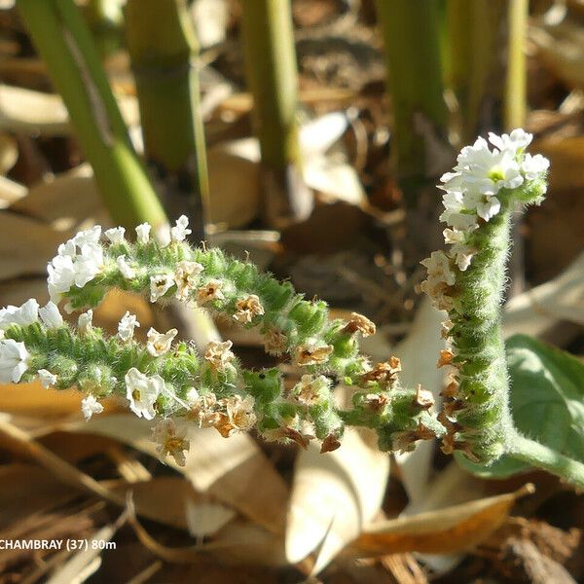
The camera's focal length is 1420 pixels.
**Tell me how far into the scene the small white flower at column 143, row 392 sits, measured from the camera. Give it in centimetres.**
12.0

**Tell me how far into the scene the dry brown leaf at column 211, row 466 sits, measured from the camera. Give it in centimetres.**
17.6

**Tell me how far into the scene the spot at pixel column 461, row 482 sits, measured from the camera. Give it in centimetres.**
18.0

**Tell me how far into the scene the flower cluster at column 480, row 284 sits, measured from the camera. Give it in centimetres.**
12.3

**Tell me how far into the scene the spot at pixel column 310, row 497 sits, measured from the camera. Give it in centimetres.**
17.0

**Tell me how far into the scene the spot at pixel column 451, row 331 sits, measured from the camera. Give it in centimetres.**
12.8

